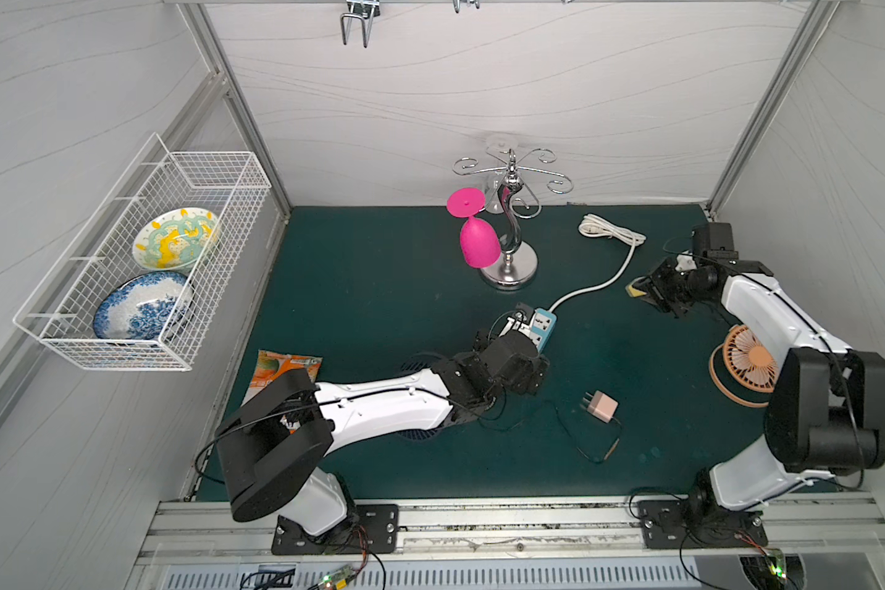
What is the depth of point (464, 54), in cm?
95.0
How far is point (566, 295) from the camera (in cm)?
104.9
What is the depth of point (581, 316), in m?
1.023
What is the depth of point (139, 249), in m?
0.672
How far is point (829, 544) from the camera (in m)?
0.742
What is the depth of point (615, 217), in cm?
121.3
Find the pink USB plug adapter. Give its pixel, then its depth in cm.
(599, 403), 86.5 cm
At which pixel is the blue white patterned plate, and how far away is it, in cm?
(139, 308), 63.7 cm
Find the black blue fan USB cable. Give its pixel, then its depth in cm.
(554, 404), 88.5 cm
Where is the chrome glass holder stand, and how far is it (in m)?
(511, 196), 0.935 m
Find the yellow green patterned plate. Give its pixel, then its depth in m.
(170, 240), 0.714 m
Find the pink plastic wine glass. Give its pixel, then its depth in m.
(479, 244), 0.933 m
